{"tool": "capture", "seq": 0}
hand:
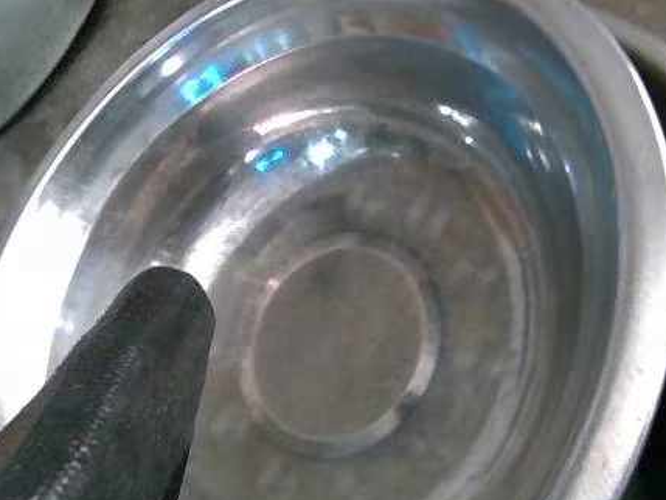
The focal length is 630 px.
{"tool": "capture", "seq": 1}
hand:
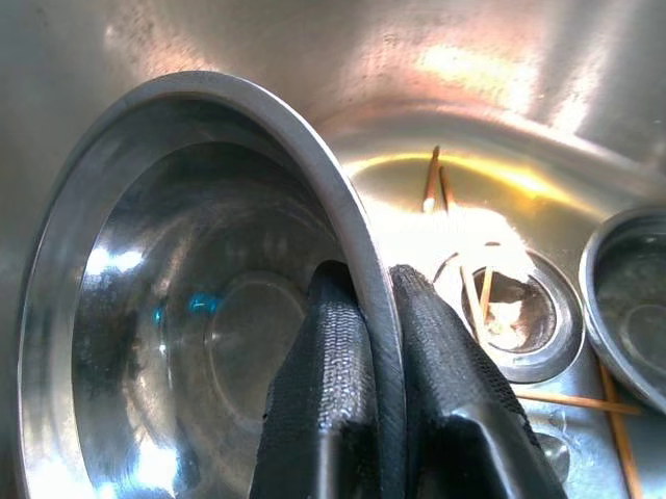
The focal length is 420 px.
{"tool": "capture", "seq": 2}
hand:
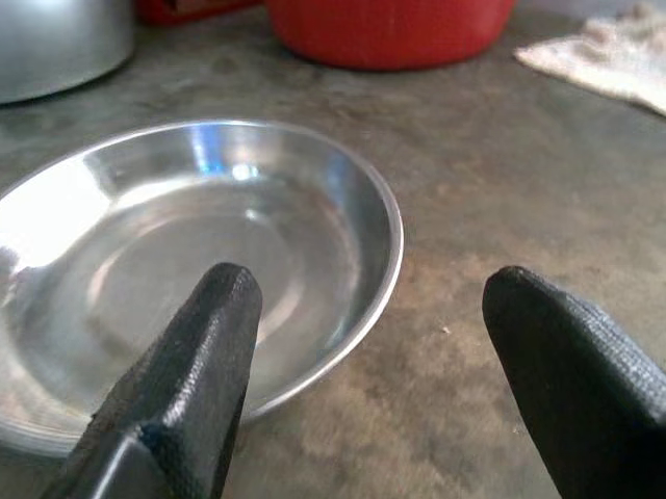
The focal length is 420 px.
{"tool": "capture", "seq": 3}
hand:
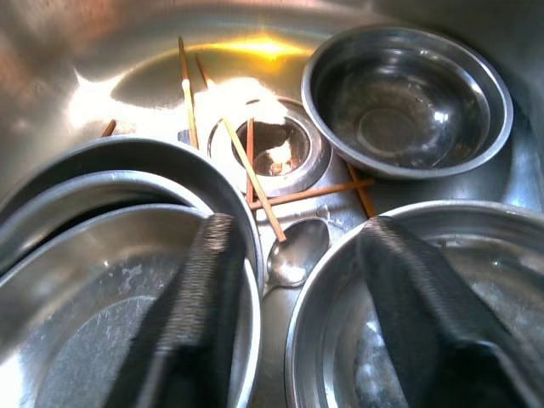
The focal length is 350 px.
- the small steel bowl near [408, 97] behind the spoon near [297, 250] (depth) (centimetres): 5.8
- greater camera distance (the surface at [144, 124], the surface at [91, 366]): surface at [144, 124]
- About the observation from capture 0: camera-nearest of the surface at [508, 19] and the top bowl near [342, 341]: surface at [508, 19]
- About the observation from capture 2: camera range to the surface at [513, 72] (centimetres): 35.0
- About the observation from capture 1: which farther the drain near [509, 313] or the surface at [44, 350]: drain near [509, 313]
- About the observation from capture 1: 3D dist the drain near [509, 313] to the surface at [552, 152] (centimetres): 13.8
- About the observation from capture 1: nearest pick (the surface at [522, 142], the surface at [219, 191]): surface at [219, 191]
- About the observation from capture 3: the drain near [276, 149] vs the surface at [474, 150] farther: drain near [276, 149]
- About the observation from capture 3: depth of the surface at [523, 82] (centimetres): 26.4
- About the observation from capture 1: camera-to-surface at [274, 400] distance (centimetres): 6.2
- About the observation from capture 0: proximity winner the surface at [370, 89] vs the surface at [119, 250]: surface at [370, 89]
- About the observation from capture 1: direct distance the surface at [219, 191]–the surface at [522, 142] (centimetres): 28.8
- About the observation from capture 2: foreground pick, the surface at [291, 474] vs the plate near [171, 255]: surface at [291, 474]
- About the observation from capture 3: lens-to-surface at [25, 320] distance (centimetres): 18.1
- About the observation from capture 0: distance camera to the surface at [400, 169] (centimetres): 14.9
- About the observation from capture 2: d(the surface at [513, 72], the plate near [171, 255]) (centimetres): 30.9
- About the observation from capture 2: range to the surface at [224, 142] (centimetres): 22.0
